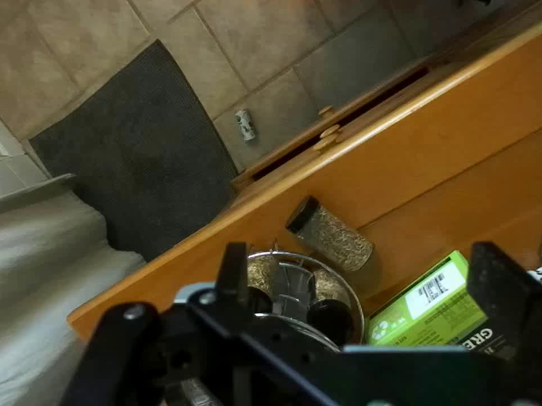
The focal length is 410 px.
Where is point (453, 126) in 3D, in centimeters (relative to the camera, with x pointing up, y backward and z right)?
(7.8, -41.3, 18.4)

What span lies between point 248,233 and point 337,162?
130 mm

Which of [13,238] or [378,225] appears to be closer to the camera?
[378,225]

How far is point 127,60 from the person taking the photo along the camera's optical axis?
1.358 m

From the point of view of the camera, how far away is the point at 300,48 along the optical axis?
50.04 inches

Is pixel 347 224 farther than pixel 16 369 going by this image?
No

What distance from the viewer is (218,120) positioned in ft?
4.497

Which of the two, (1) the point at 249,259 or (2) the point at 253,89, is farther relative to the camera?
(2) the point at 253,89

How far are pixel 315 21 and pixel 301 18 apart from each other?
1.70 inches

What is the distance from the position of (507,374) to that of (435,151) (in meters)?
0.378

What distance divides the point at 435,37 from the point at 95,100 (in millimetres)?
1100

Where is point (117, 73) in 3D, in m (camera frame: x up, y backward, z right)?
(0.426, -1.372, -0.502)

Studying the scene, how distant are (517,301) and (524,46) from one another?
13.64 inches

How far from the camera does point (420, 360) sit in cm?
9.2

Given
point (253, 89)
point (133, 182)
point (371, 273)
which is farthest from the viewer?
point (133, 182)

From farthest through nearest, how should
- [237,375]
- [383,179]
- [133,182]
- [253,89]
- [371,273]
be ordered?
[133,182] > [253,89] > [371,273] > [383,179] > [237,375]

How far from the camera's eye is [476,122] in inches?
16.11

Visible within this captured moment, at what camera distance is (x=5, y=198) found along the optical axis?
1.157 metres

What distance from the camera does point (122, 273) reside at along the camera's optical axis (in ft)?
4.595

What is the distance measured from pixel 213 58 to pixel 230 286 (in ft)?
4.246

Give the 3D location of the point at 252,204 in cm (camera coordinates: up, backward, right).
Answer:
(-0.2, -47.6, -2.1)

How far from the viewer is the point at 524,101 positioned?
39.7 cm

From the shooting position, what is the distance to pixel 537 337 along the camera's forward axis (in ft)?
0.295
